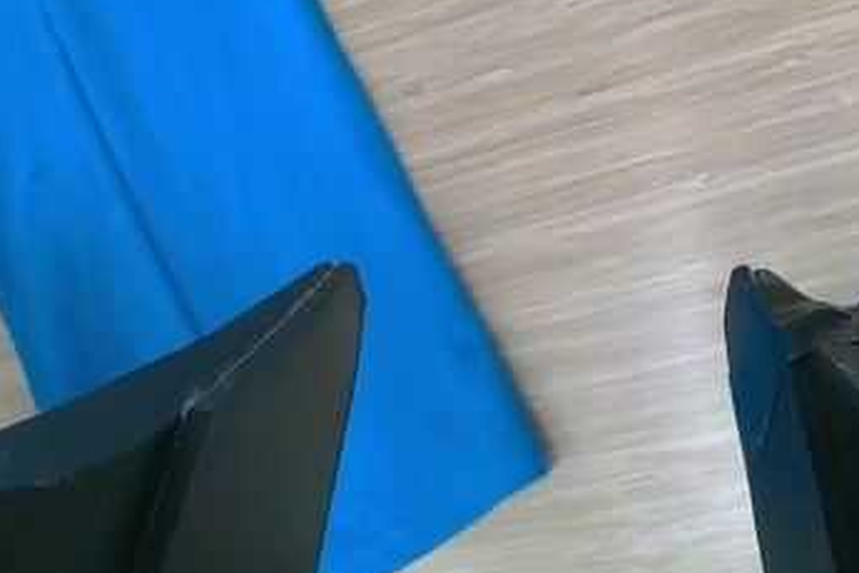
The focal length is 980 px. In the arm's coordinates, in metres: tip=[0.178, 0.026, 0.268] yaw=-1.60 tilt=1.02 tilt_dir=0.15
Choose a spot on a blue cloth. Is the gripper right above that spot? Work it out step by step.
Blue cloth: pixel (158, 128)
Where the gripper would land: (728, 289)
Error right in the image ≈ -0.273 m
Error up in the image ≈ 0.076 m
Image right, in the arm's axes = (cos(yaw), sin(yaw)) = (cos(-1.60), sin(-1.60)) = (-0.029, -1.000)
Image up, in the arm's axes = (-sin(yaw), cos(yaw)) = (1.000, -0.029)
Move = error right × image right + error up × image up = -0.273 × (-0.029, -1.000) + 0.076 × (1.000, -0.029) = (0.084, 0.271) m
Goal = tip + move = (0.178, 0.026) + (0.084, 0.271) = (0.262, 0.297) m
Distance to move = √(0.084² + 0.271²) = 0.284 m
Lined up (within 0.02 m)? 0.284 ≥ 0.02, so no
